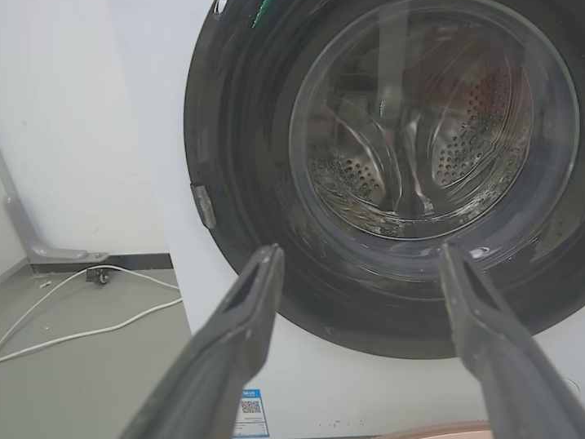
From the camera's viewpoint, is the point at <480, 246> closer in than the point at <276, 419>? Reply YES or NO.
YES
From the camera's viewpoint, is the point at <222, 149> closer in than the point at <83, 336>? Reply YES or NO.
YES
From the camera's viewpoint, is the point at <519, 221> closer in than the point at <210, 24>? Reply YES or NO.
NO
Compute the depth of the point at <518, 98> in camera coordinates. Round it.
40 cm
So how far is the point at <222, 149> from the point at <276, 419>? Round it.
43 cm
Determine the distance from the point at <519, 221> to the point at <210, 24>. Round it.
39 cm
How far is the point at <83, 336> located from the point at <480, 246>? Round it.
95 cm
